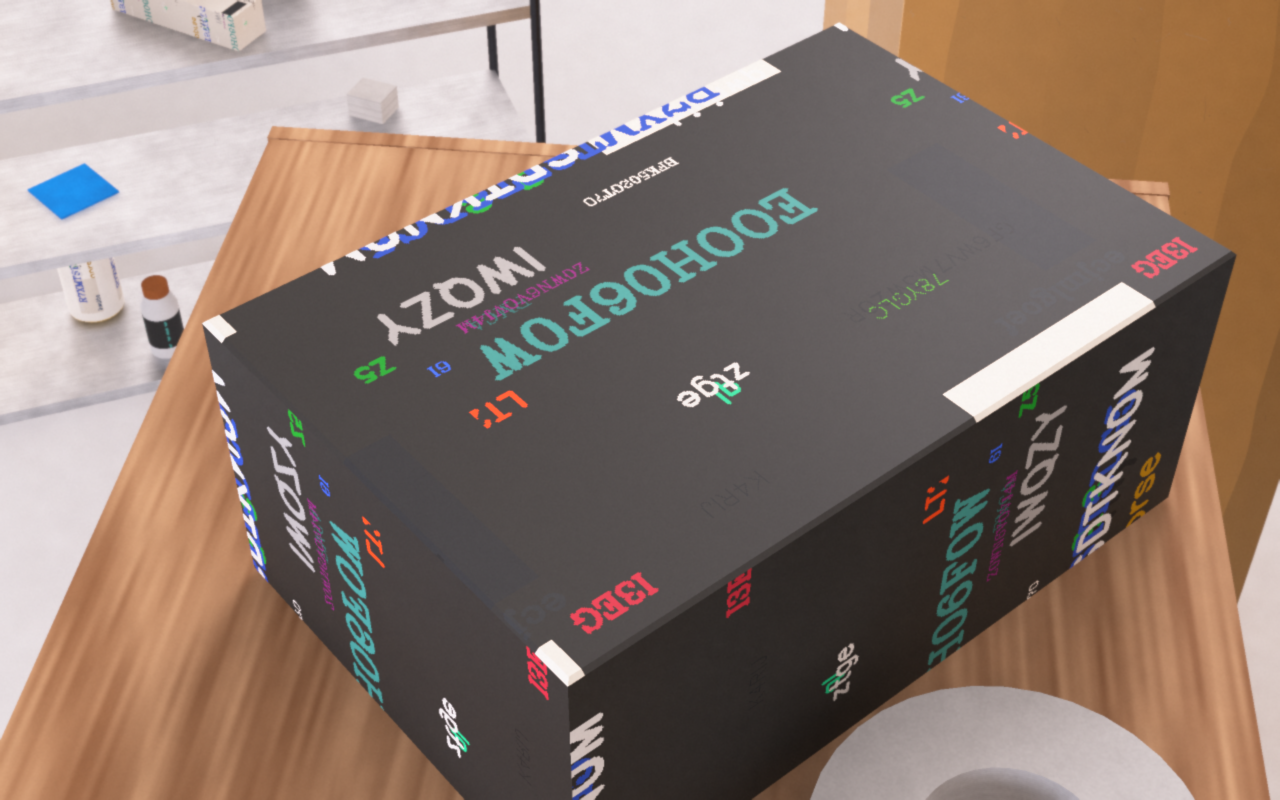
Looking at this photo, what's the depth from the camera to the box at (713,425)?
30 centimetres.
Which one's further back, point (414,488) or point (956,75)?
Point (956,75) sits farther back.
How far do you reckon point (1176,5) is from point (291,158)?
It comes to 67 centimetres.
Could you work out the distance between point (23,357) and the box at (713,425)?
Approximately 200 centimetres.
